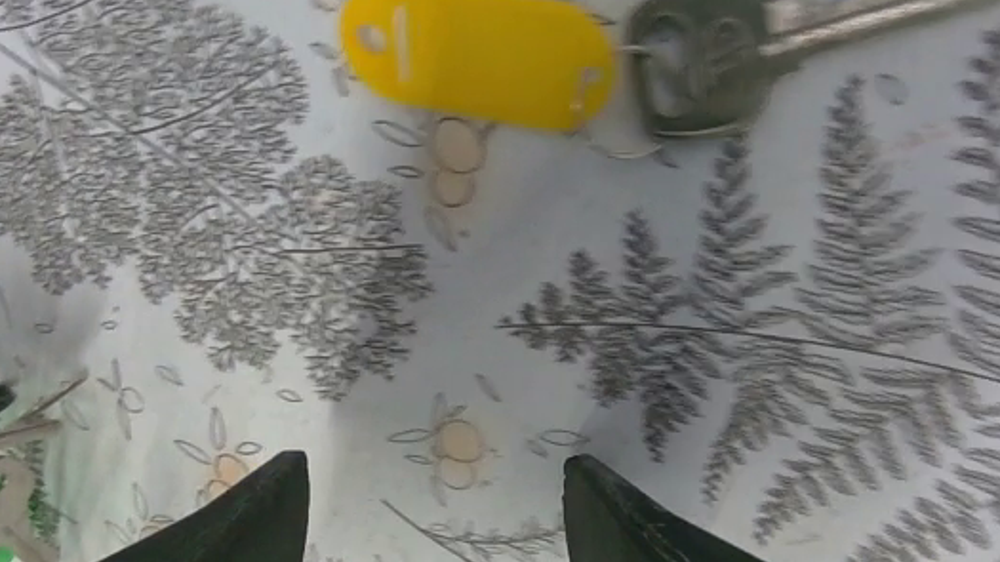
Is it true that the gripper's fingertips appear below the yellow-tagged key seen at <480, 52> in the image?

Yes.

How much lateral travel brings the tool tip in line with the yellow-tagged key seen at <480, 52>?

Right: 0.7 centimetres.

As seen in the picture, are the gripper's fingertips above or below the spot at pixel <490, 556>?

Above.

